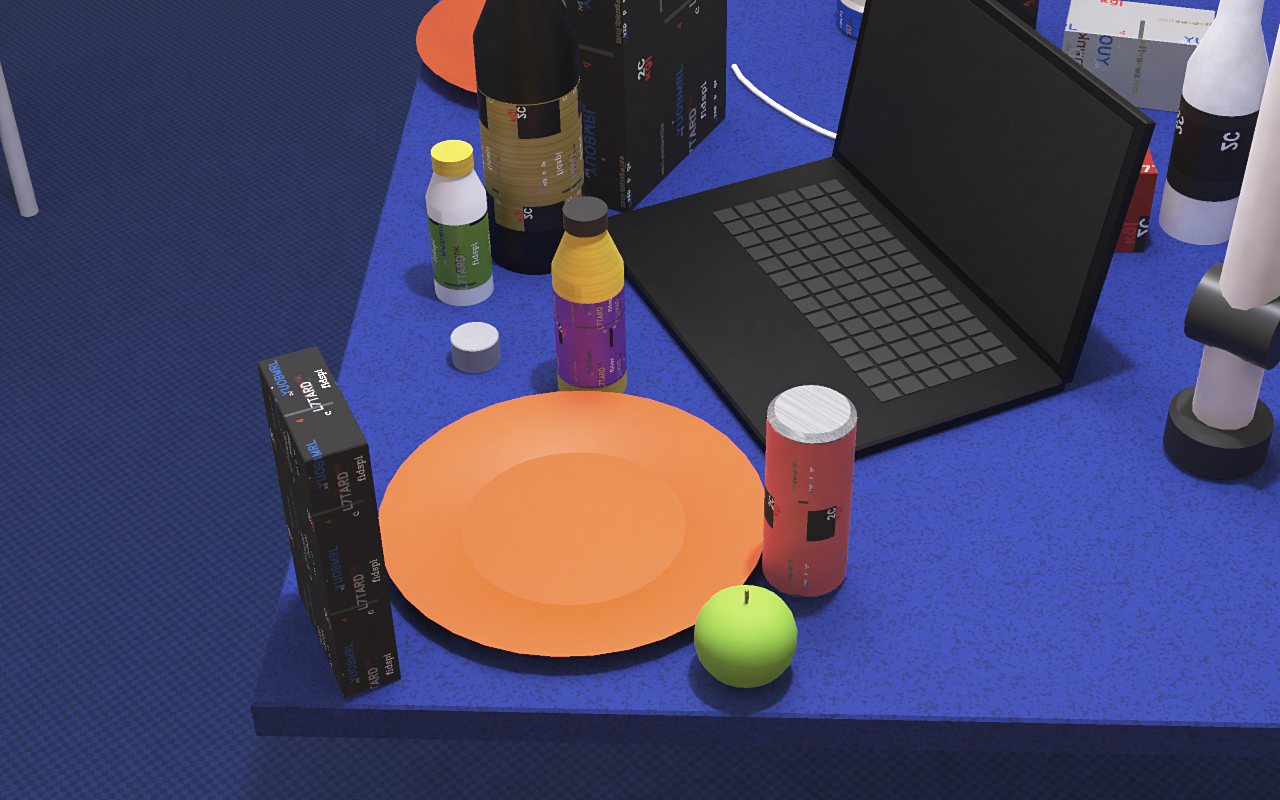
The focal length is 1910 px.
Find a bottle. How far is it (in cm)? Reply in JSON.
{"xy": [589, 302], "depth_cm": 128.6}
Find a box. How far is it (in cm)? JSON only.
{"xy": [1136, 47], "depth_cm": 160.9}
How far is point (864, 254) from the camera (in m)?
1.458
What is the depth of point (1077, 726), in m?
1.112
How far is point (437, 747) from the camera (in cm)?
216.1
